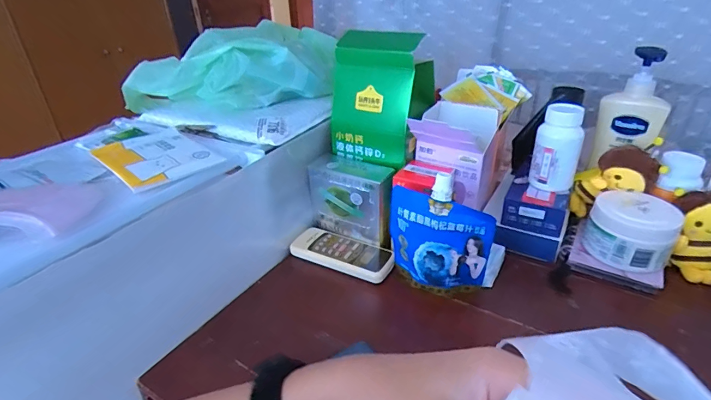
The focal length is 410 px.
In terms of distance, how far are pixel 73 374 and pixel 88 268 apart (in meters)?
0.089

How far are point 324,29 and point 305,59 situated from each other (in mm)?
315

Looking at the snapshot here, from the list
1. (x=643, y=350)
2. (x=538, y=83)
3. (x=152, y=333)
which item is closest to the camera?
(x=643, y=350)

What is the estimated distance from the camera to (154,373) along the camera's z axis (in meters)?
0.391

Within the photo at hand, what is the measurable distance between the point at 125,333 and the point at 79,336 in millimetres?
39

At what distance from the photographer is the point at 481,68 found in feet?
1.919

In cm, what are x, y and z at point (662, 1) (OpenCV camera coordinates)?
(41.6, -26.9, 55.4)

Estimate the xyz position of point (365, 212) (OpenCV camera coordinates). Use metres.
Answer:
(0.013, 0.016, 0.515)

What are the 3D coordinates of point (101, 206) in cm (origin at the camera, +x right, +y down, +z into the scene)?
(-22.7, 0.6, 36.6)

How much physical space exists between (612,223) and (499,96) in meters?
0.220

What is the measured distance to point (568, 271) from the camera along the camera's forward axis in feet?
1.609

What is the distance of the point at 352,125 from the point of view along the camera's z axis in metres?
0.528

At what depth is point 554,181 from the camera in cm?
50.9

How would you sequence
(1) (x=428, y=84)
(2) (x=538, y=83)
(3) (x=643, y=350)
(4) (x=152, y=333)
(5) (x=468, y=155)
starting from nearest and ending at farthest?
(3) (x=643, y=350), (4) (x=152, y=333), (5) (x=468, y=155), (1) (x=428, y=84), (2) (x=538, y=83)

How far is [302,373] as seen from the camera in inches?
8.77

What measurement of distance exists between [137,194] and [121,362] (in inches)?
5.93

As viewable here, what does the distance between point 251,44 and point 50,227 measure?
0.345 meters

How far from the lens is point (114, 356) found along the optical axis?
0.349 meters

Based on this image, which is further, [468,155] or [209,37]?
[209,37]

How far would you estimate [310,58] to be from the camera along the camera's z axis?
59.2 centimetres

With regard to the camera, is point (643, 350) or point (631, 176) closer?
point (643, 350)

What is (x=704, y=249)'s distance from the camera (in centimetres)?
47.5
